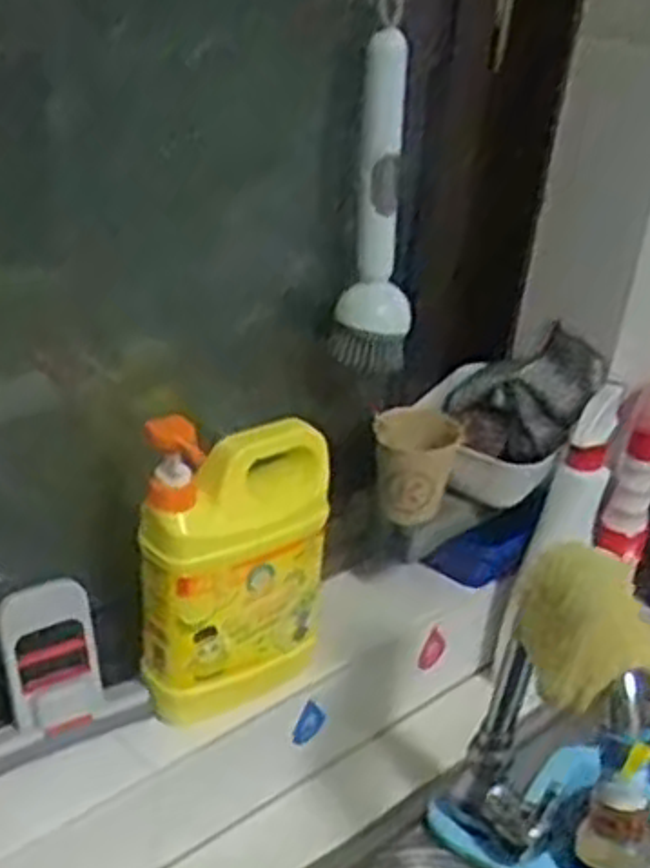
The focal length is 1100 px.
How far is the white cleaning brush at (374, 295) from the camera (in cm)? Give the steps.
Edges: (403, 33), (362, 371)
Physical size across the line of sight ≈ 27.3 cm
Apparent size = √((403 - 362)² + (371 - 33)²) = 340 px
Depth = focal length · physical size / apparent size = 1100 · 27.3 / 340 = 88.3 cm
